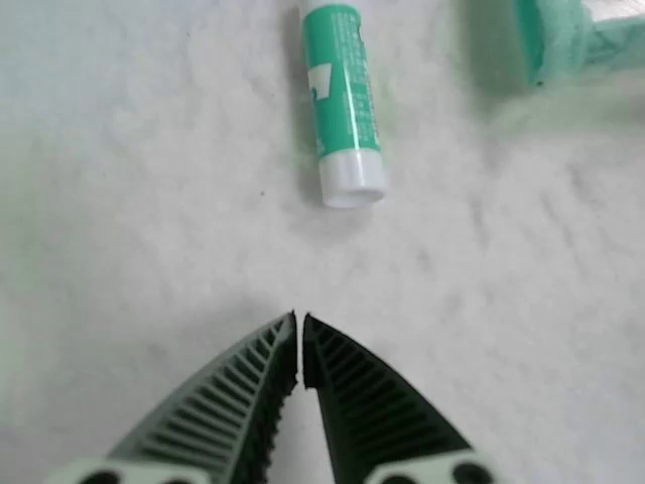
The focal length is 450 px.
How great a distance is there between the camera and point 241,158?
173mm

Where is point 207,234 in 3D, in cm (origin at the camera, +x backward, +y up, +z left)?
(-16.9, 0.3, 4.3)

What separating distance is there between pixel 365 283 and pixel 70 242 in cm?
10.8

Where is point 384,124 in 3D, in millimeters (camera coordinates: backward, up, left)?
(-174, 46, -23)

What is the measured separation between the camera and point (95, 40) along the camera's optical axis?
183mm

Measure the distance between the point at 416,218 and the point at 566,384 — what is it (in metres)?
0.08

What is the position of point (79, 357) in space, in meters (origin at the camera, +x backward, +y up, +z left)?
(-0.159, -0.040, 0.085)

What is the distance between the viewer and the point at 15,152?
0.17 meters

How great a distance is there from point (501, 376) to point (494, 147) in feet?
0.27

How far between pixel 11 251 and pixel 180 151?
2.81 inches

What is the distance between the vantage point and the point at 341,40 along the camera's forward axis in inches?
6.26

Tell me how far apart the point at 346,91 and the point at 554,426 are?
0.13 metres

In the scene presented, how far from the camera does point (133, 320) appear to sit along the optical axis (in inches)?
6.33

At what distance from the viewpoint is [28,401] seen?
0.518 feet

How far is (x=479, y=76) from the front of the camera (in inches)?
6.83

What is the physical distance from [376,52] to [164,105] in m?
0.09

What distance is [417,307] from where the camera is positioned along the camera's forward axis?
0.16 meters

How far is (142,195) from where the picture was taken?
173mm
